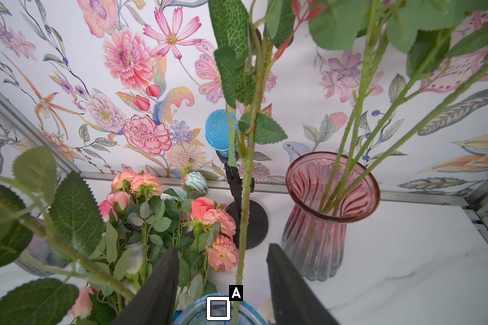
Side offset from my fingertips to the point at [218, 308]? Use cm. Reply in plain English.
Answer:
Laterally, the point at [218, 308] lies away from the gripper tips by 0.3 cm to the left.
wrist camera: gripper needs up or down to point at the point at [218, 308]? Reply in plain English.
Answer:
To face the point at [218, 308] head-on, the arm should shift in its camera frame down.
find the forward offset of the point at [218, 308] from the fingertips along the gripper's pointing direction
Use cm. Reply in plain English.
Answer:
Looking down the gripper's axis, the fingertips are behind the point at [218, 308] by 2.5 cm.
